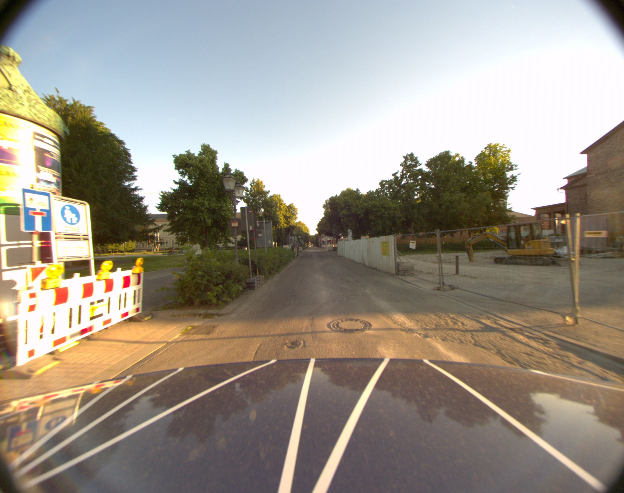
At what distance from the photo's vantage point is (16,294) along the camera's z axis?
382 cm

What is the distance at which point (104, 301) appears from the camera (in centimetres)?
403

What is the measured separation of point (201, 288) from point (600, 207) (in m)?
58.0

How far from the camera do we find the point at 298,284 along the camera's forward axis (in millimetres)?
9876

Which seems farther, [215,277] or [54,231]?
[215,277]

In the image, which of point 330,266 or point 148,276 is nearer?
point 148,276

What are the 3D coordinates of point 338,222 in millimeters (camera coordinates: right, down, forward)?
(4273, -4492, 36955)

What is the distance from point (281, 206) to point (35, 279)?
7778 cm

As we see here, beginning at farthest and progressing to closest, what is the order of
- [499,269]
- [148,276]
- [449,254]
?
[449,254] → [148,276] → [499,269]

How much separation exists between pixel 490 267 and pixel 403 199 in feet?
67.4

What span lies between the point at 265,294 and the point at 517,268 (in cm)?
1396

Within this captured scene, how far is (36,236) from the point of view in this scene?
3.36 m

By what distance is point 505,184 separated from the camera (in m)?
45.4

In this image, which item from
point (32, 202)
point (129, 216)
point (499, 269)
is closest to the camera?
point (32, 202)

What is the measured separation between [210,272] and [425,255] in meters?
26.6

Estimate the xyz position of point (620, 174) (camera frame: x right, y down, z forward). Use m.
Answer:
(46.24, -11.21, 33.00)

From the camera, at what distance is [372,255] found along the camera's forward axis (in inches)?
574

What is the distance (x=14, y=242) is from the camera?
3.81 m

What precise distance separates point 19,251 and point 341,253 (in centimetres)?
2840

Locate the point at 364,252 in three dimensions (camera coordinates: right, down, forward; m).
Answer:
(3.94, 0.29, 16.87)

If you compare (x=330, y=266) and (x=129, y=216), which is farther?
(x=129, y=216)

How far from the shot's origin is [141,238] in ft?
73.0

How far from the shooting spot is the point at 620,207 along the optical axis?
3314 centimetres
